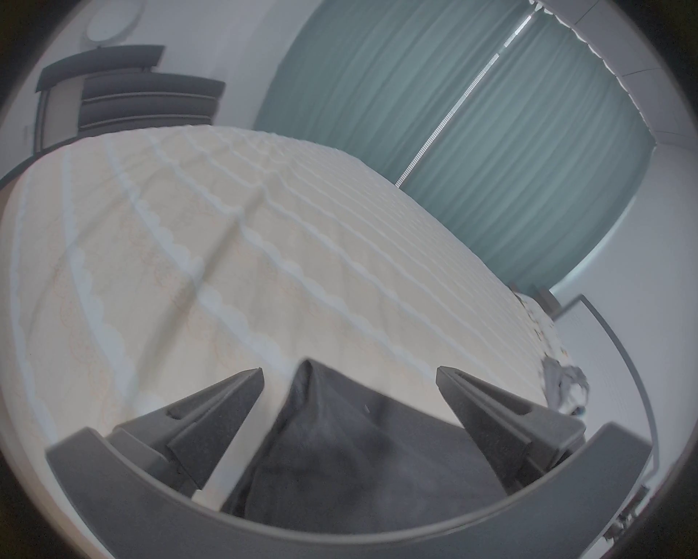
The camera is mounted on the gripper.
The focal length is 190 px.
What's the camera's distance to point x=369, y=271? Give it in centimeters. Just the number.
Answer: 24.9
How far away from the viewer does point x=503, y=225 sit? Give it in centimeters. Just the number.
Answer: 119.9
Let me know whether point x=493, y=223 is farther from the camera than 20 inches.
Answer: Yes.
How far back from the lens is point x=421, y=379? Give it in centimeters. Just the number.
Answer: 17.1
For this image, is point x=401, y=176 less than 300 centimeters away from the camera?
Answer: Yes.
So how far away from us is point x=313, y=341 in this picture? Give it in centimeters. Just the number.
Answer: 14.2
